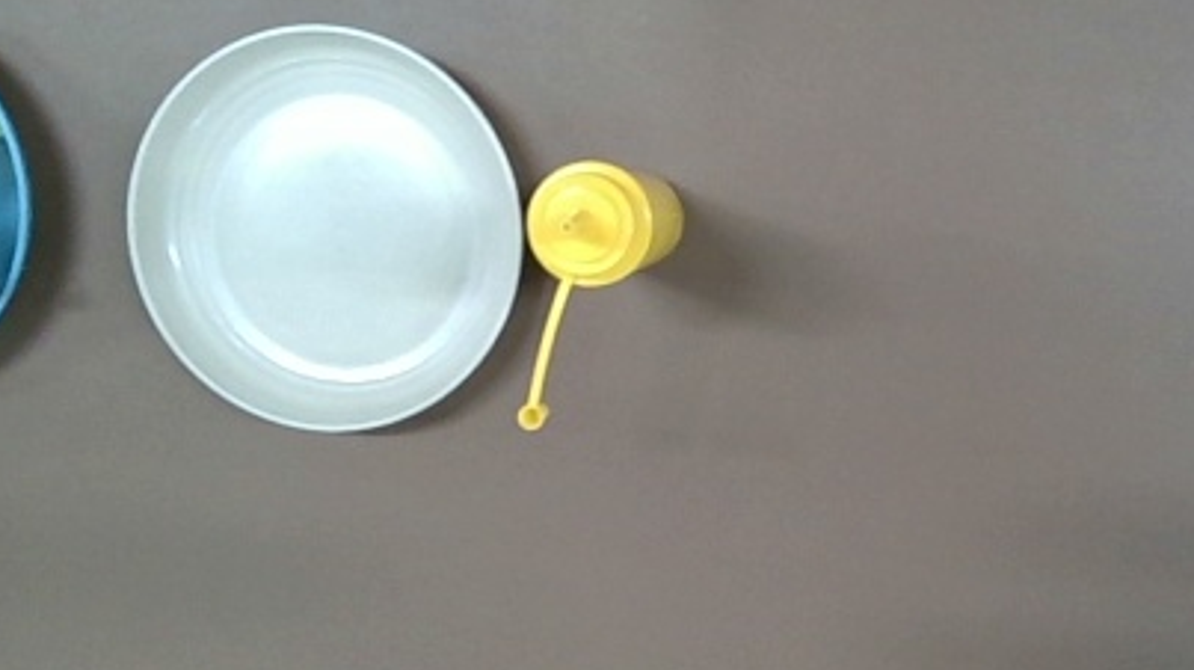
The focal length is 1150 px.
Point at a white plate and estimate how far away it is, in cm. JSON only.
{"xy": [321, 200], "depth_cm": 57.7}
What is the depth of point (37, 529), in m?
0.617
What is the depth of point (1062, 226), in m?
0.559
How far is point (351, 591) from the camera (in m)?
0.611
